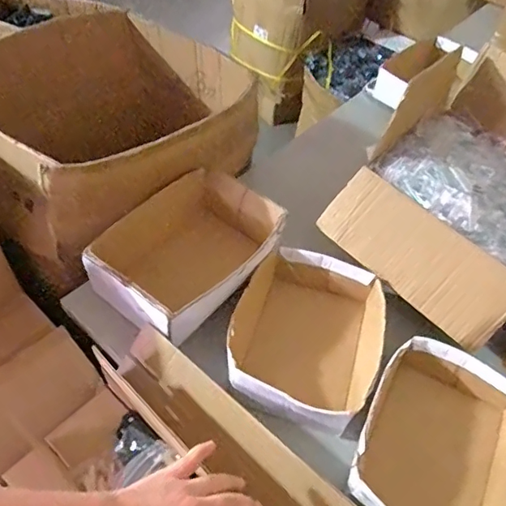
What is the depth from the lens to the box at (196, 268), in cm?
76.1
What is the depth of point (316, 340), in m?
0.677
